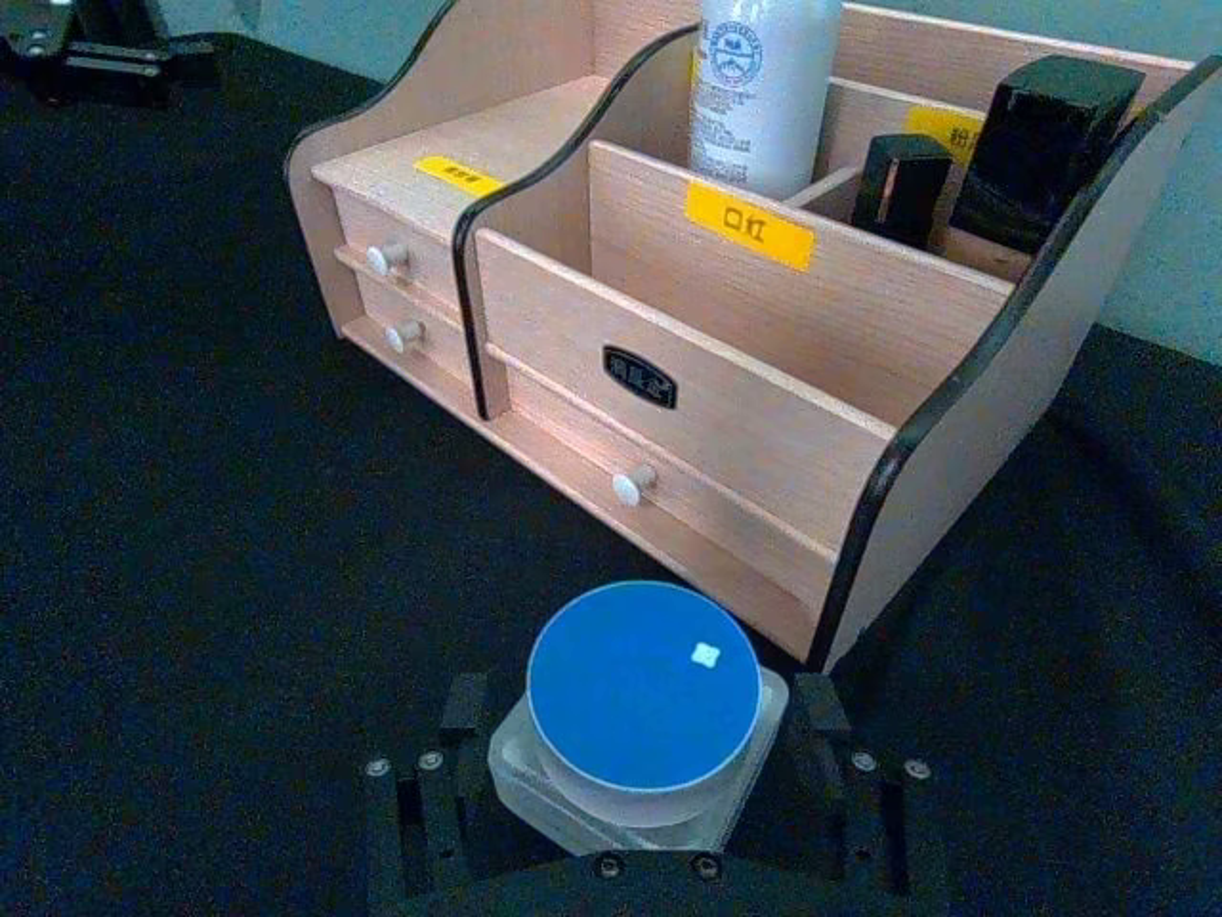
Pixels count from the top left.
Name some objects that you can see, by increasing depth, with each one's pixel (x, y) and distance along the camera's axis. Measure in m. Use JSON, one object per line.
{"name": "black box", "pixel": [1054, 121], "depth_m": 0.189}
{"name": "wooden desktop organizer", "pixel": [787, 407], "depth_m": 0.197}
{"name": "black box", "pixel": [904, 180], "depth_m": 0.223}
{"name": "white bottle", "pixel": [764, 65], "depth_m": 0.231}

